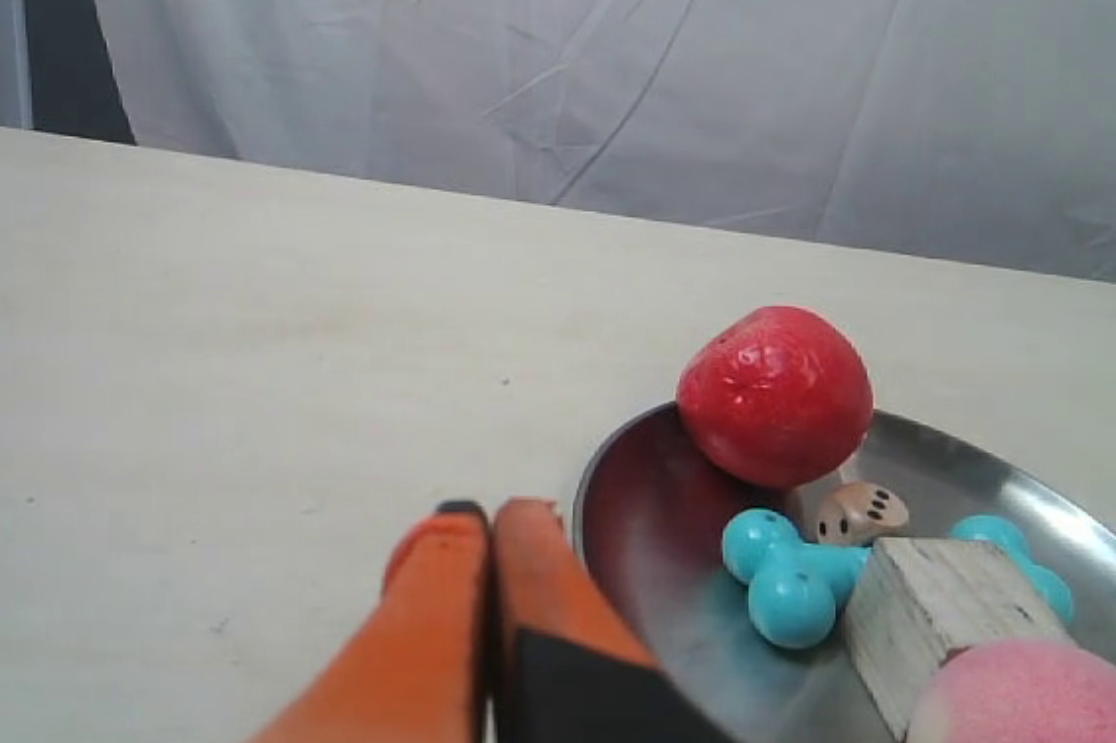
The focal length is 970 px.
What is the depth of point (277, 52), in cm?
79.0
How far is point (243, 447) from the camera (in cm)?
41.9
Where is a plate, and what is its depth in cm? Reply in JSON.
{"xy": [656, 502], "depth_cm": 42.8}
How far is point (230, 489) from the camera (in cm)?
39.7
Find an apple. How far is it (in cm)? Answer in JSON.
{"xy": [775, 402], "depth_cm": 41.2}
